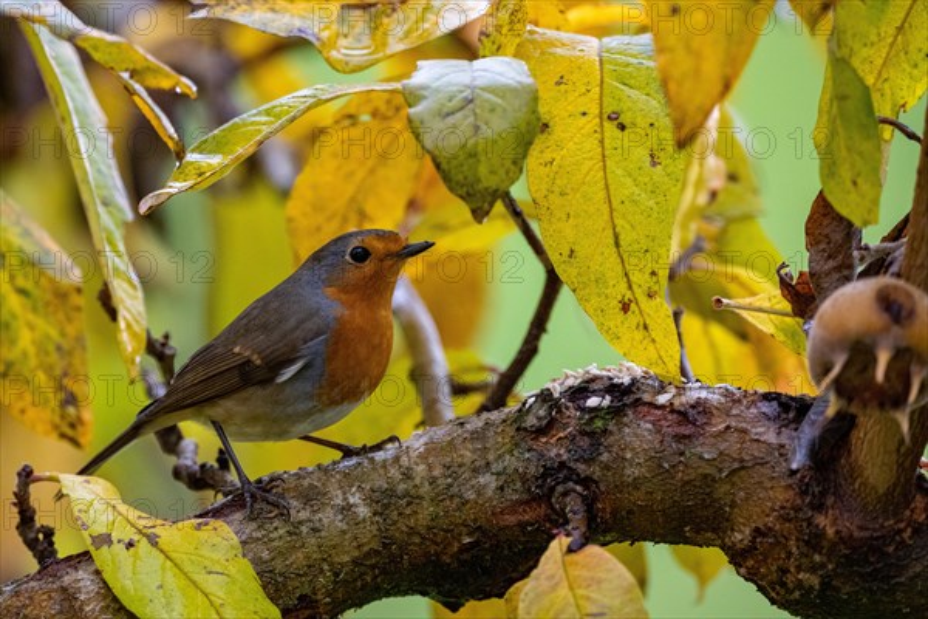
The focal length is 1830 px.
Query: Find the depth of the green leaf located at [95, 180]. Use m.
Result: 0.533
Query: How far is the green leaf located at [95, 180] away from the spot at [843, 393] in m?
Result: 0.235
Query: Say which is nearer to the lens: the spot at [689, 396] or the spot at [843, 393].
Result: spot at [843, 393]
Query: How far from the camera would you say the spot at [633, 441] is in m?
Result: 0.500
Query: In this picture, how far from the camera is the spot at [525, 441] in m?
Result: 0.510
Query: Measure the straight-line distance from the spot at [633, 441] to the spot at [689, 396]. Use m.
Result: 0.020
